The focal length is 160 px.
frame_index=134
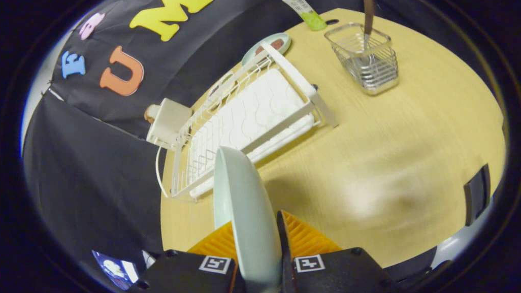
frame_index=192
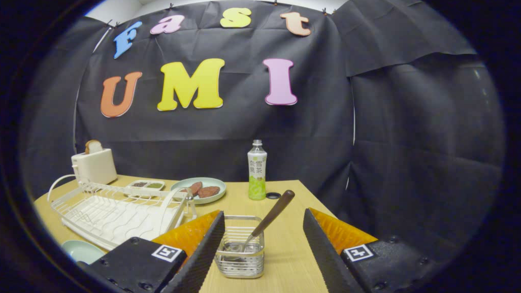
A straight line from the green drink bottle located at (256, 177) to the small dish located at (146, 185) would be 47.8 cm long.
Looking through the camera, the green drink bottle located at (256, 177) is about 49.6 cm away.
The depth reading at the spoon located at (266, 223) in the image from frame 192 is 18.0 cm.
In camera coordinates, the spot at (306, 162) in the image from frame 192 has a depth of 84.9 cm.
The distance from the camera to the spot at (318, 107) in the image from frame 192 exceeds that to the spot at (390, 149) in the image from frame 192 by 27.1 cm.
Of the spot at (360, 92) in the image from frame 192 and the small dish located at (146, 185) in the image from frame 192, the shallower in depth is the small dish located at (146, 185) in the image from frame 192.
